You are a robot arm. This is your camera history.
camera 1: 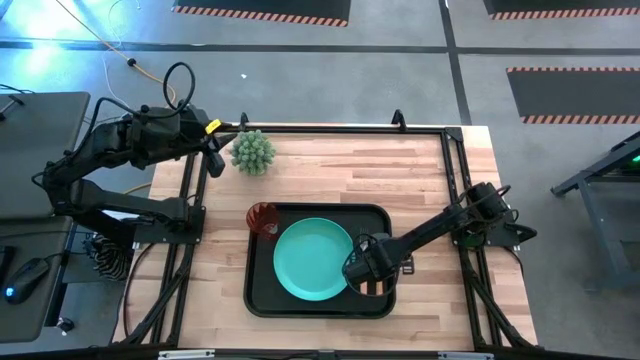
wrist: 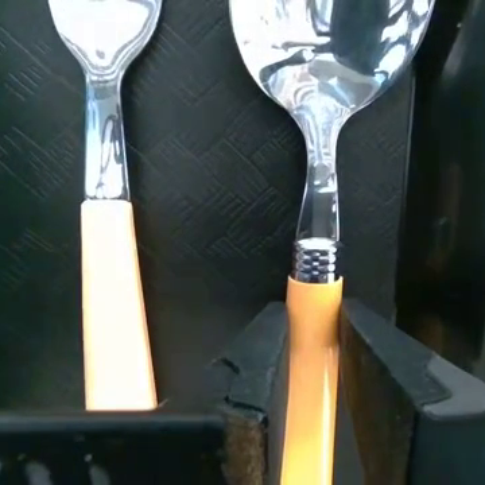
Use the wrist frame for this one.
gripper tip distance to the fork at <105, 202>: 5.7 cm
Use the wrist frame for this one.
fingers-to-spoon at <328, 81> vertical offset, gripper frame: Up: 5.5 cm
